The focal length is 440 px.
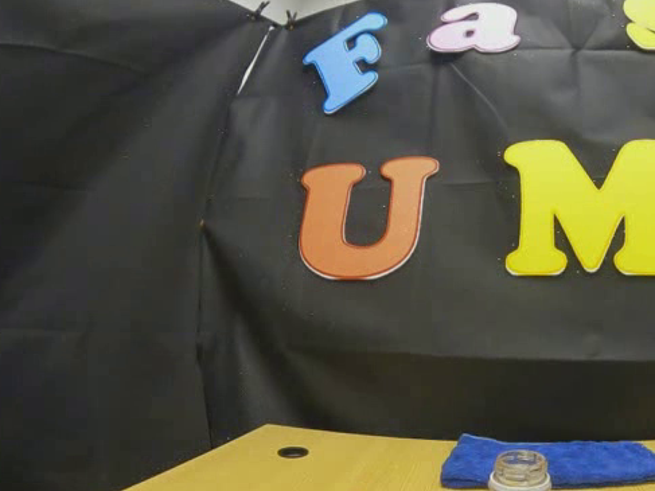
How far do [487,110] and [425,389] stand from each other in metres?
0.61

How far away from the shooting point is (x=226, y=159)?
1.07 m

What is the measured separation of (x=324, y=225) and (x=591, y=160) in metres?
0.52

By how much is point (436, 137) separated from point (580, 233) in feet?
1.18

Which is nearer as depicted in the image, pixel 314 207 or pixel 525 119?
pixel 525 119

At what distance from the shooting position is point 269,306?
872 millimetres

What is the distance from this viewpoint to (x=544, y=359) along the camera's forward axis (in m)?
0.60

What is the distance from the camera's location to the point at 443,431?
653 mm

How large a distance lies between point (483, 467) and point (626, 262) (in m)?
0.44

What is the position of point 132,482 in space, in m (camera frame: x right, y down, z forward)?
(-0.465, 0.503, 0.720)

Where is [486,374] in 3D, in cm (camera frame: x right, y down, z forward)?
(25.5, 23.9, 63.6)

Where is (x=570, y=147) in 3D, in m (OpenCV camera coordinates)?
(0.416, -0.223, 0.674)

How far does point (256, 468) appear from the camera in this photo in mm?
542

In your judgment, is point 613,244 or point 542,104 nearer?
point 613,244

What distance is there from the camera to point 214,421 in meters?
0.87

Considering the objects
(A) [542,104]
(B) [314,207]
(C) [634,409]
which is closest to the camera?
(C) [634,409]

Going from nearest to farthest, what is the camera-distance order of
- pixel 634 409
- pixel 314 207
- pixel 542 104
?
pixel 634 409 < pixel 542 104 < pixel 314 207

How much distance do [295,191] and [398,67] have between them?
1.343ft

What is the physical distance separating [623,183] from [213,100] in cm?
99.9

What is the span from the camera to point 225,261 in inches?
37.51

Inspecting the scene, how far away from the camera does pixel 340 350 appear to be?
77.1 cm

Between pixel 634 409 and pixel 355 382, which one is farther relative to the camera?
pixel 355 382

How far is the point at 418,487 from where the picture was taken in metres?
0.45
